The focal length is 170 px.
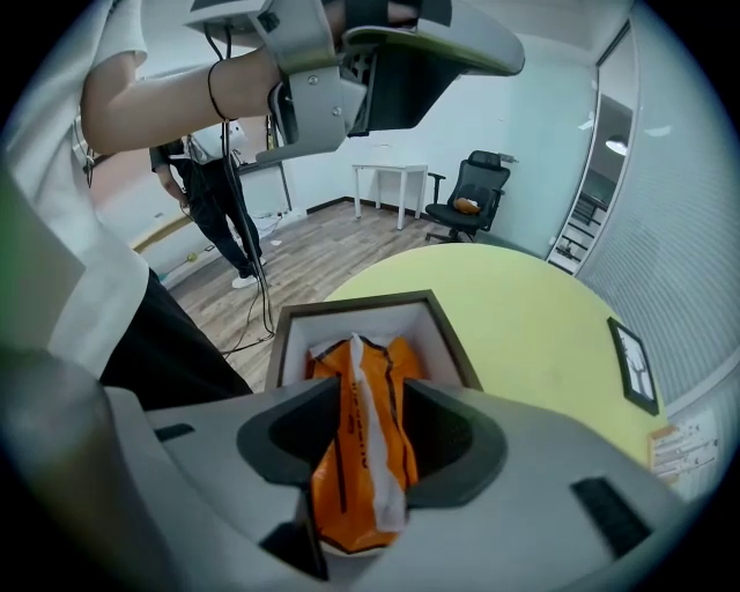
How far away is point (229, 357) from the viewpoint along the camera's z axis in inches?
34.80

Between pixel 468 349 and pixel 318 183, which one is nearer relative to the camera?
pixel 468 349

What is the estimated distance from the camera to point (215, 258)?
169.9cm

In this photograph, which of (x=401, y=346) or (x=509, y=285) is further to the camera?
(x=509, y=285)

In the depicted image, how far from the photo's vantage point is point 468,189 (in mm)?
1441

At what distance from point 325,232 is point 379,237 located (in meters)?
0.68

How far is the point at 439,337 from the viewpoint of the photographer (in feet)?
0.42

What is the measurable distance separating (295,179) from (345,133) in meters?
2.81

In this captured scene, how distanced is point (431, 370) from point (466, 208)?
1706 mm

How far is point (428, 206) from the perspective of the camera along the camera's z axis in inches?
56.33

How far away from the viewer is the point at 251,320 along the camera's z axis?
3.582ft

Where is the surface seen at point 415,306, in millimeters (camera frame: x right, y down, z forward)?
(41, 13, 158)

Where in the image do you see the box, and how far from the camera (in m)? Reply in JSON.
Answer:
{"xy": [361, 304], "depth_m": 0.148}

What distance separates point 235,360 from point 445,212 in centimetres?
193.0

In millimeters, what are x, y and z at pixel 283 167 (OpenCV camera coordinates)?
(-1223, -1757, 1944)

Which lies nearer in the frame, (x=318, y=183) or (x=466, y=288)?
(x=466, y=288)

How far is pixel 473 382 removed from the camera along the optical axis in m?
0.09

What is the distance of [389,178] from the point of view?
2.24m

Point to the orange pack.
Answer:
(363,429)
